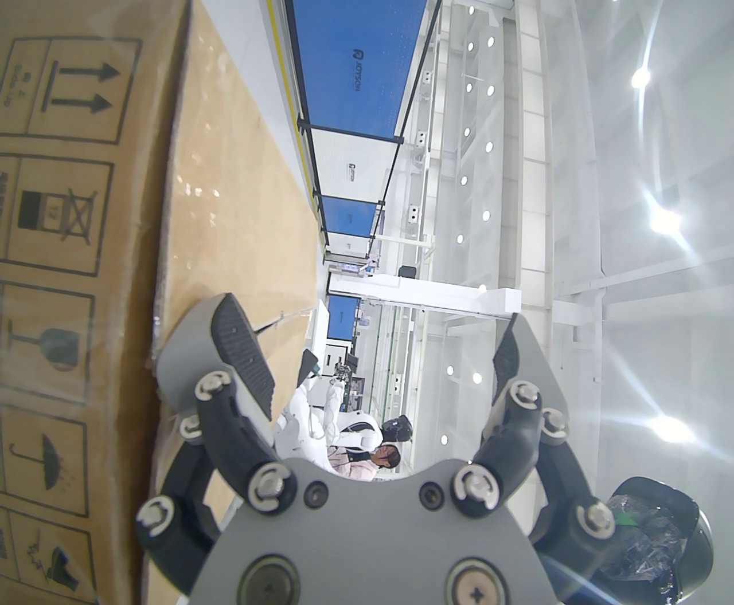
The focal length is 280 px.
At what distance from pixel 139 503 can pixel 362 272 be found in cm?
642.7

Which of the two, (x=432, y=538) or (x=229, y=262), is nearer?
(x=432, y=538)

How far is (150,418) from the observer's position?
0.091m

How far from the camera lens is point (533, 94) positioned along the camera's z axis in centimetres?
492.0

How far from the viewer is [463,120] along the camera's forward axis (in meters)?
6.526

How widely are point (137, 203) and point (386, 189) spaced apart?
4.012 meters

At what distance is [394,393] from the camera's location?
6832mm

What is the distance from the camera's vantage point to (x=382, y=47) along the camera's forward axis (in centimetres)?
201.9

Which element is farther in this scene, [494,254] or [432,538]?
[494,254]

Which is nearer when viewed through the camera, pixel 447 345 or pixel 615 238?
pixel 615 238

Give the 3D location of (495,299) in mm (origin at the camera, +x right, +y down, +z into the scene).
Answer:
(2341, -69, 5300)

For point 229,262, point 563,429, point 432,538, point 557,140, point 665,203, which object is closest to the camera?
point 432,538

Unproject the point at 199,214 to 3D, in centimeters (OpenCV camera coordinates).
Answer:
(-6.1, -3.1, 9.3)

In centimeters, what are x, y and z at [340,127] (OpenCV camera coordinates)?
(-35.6, -183.8, 281.6)

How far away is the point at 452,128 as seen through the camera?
6702mm

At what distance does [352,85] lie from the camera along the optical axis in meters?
2.359

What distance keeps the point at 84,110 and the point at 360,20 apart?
2658 mm

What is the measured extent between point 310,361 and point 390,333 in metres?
6.762

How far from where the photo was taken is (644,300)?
346.8 centimetres

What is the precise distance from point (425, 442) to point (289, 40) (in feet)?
23.631

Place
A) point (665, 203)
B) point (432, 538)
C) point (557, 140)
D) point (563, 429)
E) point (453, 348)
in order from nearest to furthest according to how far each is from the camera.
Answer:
point (432, 538) < point (563, 429) < point (665, 203) < point (557, 140) < point (453, 348)

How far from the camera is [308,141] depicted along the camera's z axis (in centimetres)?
306.3

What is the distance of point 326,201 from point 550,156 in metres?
4.232
